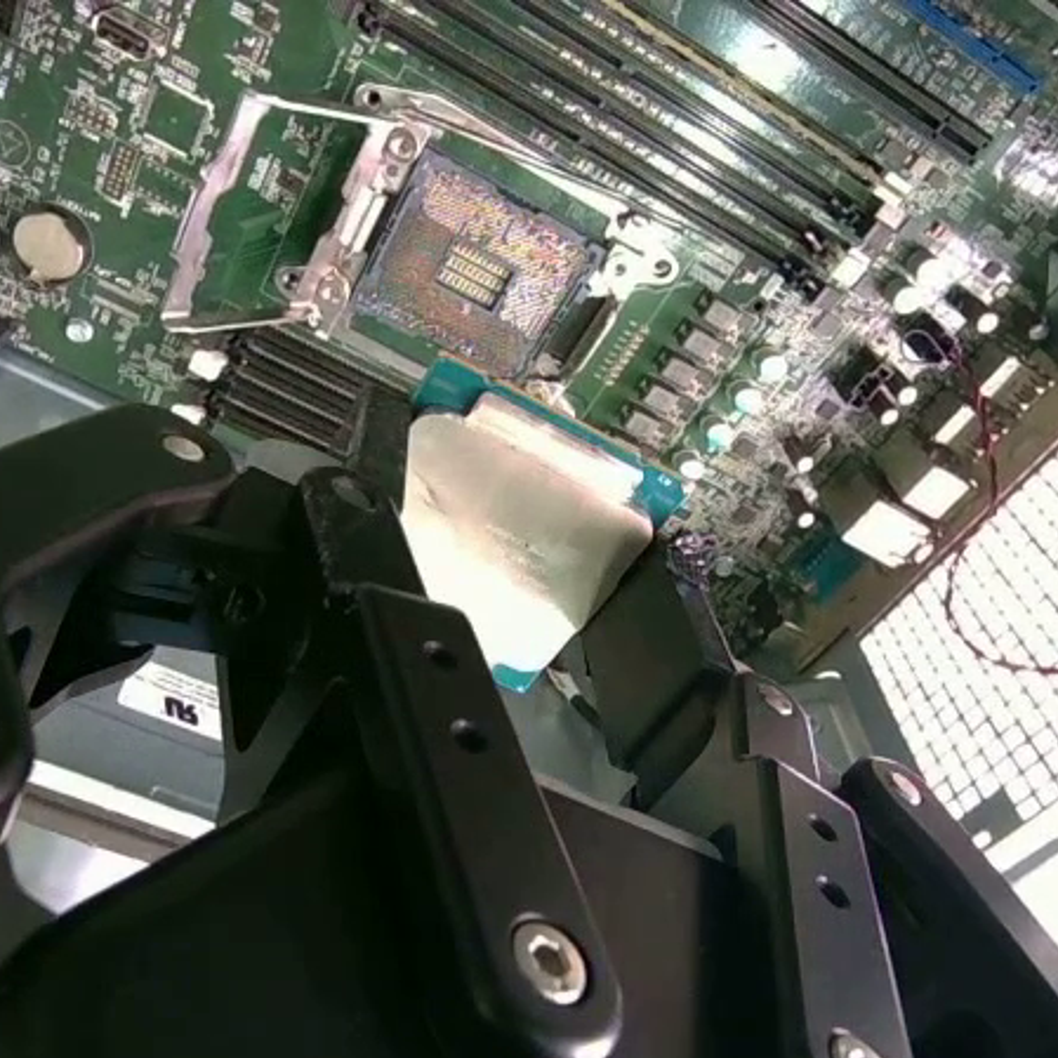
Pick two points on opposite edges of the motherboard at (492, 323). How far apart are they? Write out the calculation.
Physical span ≈ 31.4 cm
Edges: (5, 323), (1045, 323)
Span in the image = 1045 - 5 = 1040 px
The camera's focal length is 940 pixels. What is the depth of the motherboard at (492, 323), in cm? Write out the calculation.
Depth = focal length · physical span / span in the image = 940 · 31.4 / 1040 = 28.4 cm
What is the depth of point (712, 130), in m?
0.25
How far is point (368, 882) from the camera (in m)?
0.07
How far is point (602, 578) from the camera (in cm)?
15.3
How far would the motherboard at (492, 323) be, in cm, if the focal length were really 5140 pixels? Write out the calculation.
Depth = focal length · physical span / span in the image = 5140 · 31.4 / 1040 = 155.2 cm
